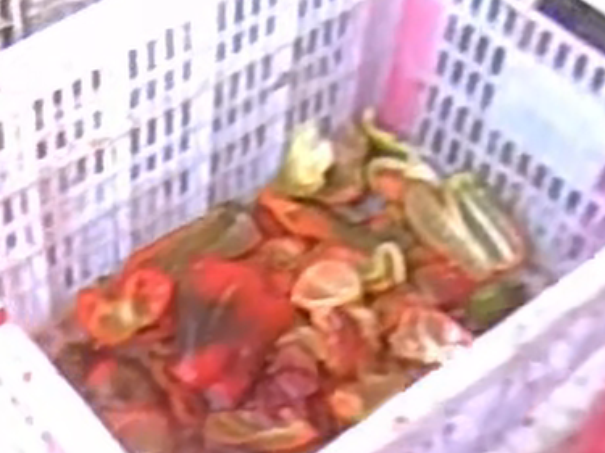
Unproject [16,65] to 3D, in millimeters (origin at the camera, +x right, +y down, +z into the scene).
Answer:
(-184, -106, 812)

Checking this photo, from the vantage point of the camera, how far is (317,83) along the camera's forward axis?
106.7 centimetres

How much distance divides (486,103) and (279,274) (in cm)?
21.5

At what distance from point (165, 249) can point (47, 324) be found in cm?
11.5

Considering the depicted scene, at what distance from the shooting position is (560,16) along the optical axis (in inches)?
37.85

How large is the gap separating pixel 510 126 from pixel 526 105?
0.03 meters

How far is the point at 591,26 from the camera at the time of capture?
3.112ft

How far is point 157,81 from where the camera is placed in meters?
0.92

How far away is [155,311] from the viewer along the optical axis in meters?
0.98

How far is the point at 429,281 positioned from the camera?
1.06 meters

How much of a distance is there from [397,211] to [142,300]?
23.5cm

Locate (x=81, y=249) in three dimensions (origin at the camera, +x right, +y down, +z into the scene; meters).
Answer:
(-0.171, 0.018, 0.982)

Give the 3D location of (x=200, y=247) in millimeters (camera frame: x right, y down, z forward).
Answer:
(-83, 17, 1045)

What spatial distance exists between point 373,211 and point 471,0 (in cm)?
19.0

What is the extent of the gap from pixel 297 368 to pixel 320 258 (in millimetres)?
111

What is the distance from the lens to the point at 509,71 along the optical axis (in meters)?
1.03

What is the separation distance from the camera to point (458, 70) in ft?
3.50

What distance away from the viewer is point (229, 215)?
1.07m
